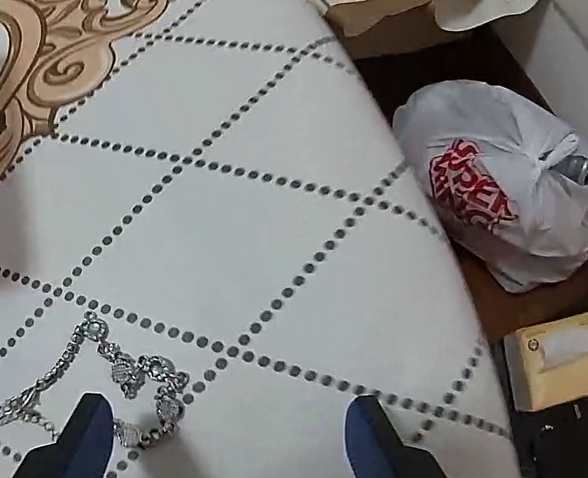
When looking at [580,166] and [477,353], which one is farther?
[580,166]

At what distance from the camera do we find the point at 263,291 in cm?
14.3

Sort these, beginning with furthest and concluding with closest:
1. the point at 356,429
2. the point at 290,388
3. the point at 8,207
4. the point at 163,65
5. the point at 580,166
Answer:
the point at 580,166 > the point at 163,65 > the point at 8,207 > the point at 290,388 > the point at 356,429

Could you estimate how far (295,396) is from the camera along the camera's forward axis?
131 mm

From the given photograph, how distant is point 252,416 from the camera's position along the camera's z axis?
12.9 cm

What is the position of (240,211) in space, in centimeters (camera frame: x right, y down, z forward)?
(-1.7, -0.9, 15.3)

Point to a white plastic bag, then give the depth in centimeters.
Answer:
[503, 197], 44.6 centimeters

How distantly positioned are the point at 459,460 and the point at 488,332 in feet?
1.588

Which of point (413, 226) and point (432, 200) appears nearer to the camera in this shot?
point (413, 226)

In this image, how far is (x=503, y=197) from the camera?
1.464ft

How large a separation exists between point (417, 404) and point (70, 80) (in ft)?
0.593

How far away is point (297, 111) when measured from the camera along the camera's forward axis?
0.167m

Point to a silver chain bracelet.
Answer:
(108, 383)

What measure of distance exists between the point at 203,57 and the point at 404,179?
0.092 metres

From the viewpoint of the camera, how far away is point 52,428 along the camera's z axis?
0.416 feet

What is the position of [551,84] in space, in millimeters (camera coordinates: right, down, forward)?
(368, -221, 579)

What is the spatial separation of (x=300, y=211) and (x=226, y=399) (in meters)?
0.063

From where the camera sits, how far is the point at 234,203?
0.154m

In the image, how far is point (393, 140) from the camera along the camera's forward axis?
166 mm
